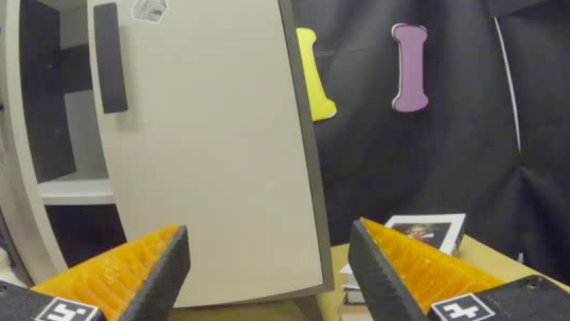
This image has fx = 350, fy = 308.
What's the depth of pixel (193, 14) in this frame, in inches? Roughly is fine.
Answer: ~15 inches
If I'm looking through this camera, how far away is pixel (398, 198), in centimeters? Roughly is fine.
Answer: ~106 centimeters
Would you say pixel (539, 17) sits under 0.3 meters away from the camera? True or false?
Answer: false
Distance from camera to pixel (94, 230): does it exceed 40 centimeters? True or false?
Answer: true
